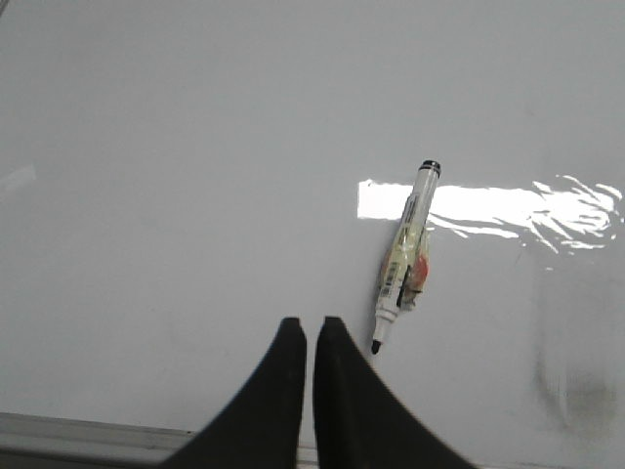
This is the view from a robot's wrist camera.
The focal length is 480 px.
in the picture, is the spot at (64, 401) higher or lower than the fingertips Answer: lower
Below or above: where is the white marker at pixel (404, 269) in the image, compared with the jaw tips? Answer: above
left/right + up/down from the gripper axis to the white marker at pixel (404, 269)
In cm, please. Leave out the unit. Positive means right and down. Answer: (6.1, 6.8)
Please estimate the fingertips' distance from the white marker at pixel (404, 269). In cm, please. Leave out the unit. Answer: 20.0
